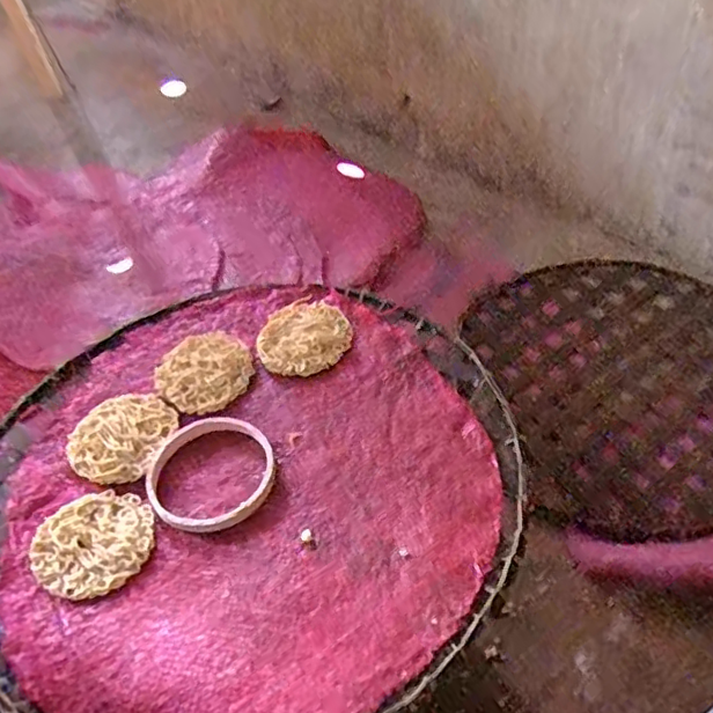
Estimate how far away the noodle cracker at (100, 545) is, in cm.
43.7
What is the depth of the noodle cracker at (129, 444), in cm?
49.3
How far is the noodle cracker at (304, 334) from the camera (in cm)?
54.9
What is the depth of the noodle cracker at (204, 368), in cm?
53.0
